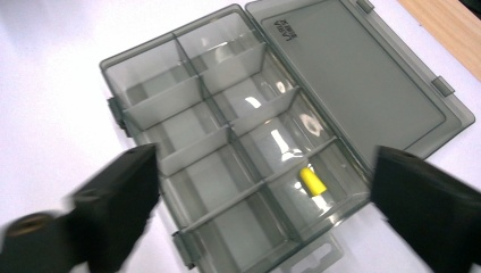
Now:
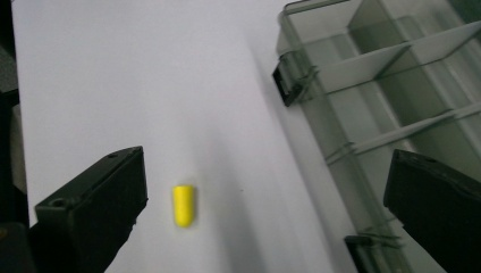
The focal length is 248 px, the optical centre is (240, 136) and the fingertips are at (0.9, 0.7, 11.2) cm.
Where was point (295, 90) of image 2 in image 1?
[124, 127]
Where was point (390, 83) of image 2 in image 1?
[210, 102]
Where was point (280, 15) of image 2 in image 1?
[100, 70]
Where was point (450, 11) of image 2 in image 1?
[251, 36]
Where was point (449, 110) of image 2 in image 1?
[229, 122]
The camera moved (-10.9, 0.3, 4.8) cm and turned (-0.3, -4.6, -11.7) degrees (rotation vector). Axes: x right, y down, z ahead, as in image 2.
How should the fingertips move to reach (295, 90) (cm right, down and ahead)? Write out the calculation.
Match in image 1: (124, 127)
Lens distortion: small
Corrected for the turn = (124, 127) rotated by (0.3, 4.6, 11.7) degrees = (151, 105)
Disparity in x = 151 - 295 = -144 px
Pixels from centre = 151 - 240 = -89 px
Depth = (focal length * move right - pixels from centre * move ahead) / disparity = (248 * (-10.9) - (-89) * 4.8) / (-144) = (-2703.2 - (-427.2)) / (-144) = -2276 / (-144) = 15.8 cm
Right of the camera = (x - centre x) * depth / focal length = (295 - 240) * 15.8 / 248 = 3.5 cm
Down from the camera = (y - centre y) * depth / focal length = (90 - 136) * 15.8 / 248 = -2.9 cm
From the fingertips = (right, down, depth) - fingertips = (3.5, -2.9, 15.8) - (0.9, 0.7, 11.2) = (2.6, -3.6, 4.6) cm
If I closed now, would that point be between the fingertips? no
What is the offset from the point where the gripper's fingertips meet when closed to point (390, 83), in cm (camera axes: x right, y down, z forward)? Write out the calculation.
Match in image 1: (210, 102)
Lens distortion: small
Corrected for the turn = (210, 102) rotated by (0.3, 4.6, 11.7) degrees = (237, 98)
Disparity in x = 237 - 390 = -153 px
Pixels from centre = 237 - 240 = -3 px
Depth = (focal length * move right - pixels from centre * move ahead) / disparity = (248 * (-10.9) - (-3) * 4.8) / (-153) = (-2703.2 - (-14.4)) / (-153) = -2688.8 / (-153) = 17.6 cm
Right of the camera: about 10.8 cm
Down from the camera: about -3.8 cm
From the fingertips = (right, down, depth) - fingertips = (10.8, -3.8, 17.6) - (0.9, 0.7, 11.2) = (9.9, -4.5, 6.4) cm
If I closed now, would that point be between the fingertips? no
